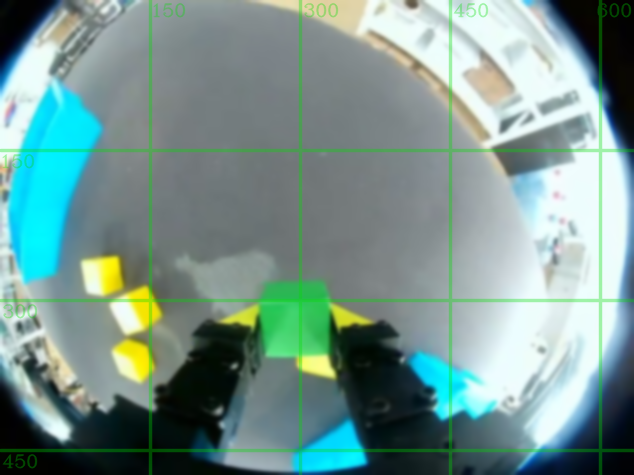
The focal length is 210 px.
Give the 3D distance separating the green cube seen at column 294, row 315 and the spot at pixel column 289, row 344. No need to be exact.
17mm

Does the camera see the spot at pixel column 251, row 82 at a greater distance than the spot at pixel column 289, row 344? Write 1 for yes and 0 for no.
1

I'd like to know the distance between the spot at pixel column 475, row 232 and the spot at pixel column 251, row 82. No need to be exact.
233mm

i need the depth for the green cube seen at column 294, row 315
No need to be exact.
90mm

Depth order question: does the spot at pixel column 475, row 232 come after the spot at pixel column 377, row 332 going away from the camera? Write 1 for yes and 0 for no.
1

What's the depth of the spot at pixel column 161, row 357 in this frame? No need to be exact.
138mm

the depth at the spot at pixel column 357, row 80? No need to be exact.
135mm

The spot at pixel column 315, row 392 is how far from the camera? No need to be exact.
144mm

